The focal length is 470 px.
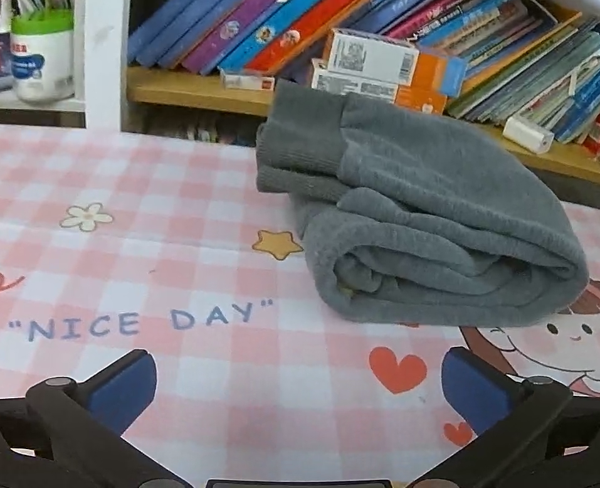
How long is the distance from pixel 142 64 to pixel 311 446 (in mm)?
437

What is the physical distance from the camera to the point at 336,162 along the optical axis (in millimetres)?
269

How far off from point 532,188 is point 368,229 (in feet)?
0.507

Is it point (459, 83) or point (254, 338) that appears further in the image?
point (459, 83)

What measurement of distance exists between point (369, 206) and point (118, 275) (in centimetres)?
15.4

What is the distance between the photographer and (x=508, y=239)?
265 millimetres

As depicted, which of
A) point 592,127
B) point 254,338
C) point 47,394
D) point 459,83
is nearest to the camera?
point 47,394

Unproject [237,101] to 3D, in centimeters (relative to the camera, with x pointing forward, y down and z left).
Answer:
(44.4, -13.9, 6.2)

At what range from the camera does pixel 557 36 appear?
1.531 ft

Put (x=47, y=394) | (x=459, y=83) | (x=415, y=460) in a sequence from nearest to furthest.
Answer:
(x=47, y=394)
(x=415, y=460)
(x=459, y=83)

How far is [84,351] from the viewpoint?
0.219 metres

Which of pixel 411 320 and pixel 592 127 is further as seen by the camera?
pixel 592 127

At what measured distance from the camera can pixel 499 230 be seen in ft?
0.862

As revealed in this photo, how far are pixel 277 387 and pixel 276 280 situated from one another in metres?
0.083

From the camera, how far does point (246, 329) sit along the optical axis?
0.837 feet

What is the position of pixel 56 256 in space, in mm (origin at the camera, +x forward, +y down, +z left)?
(272, 8, 156)

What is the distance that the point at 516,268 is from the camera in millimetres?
295

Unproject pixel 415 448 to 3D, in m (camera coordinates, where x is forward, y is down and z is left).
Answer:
(0.207, 0.099, -0.056)

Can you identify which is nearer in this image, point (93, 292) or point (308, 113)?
point (93, 292)

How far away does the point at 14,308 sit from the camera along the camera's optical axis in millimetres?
229

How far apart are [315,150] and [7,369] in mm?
211

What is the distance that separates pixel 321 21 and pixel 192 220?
0.891 feet

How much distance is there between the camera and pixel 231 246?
313mm
